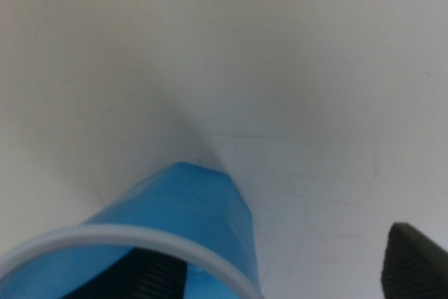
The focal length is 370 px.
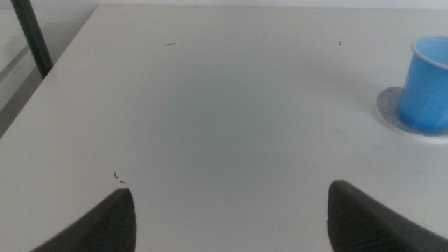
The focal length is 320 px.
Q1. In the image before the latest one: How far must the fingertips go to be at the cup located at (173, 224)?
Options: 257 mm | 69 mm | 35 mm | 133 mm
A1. 35 mm

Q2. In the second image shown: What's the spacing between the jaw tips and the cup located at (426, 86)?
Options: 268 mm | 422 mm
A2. 268 mm

